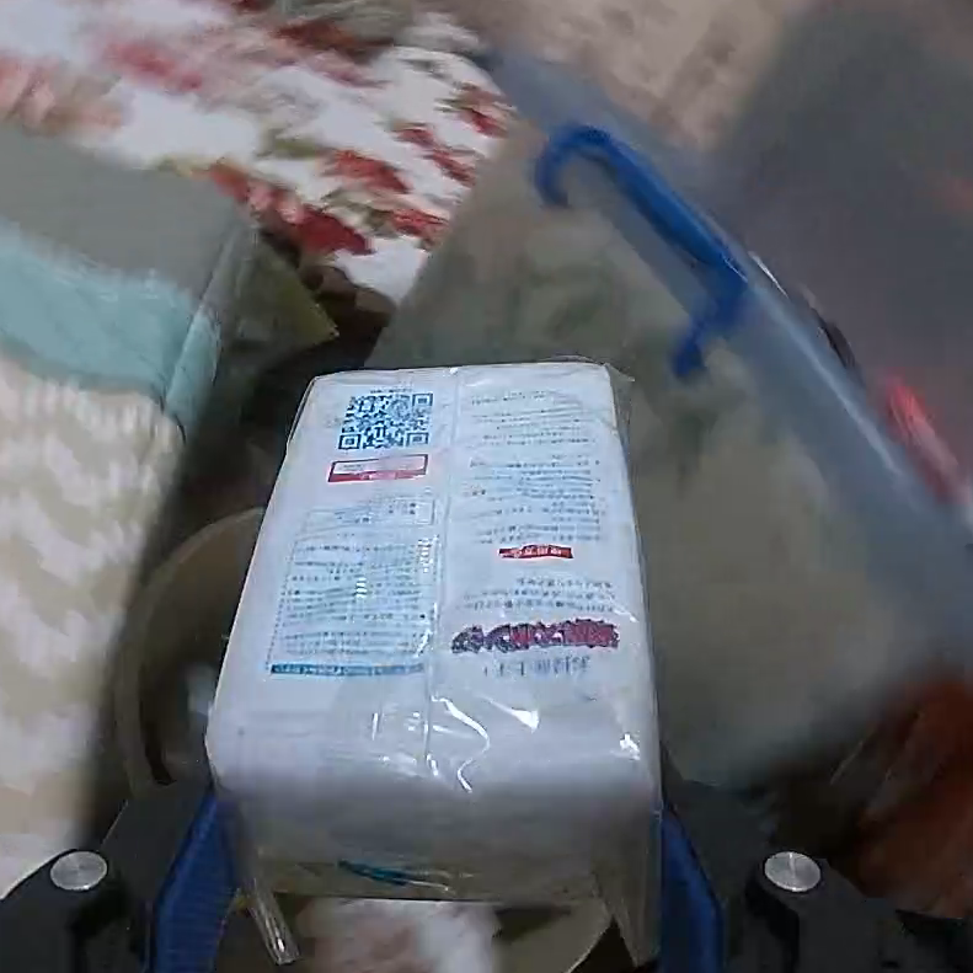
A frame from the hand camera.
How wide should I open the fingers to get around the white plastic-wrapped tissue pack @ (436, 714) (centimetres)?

6.1 cm

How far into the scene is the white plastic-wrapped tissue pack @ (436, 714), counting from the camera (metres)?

0.099 m

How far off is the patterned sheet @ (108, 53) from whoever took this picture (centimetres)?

67.6 cm

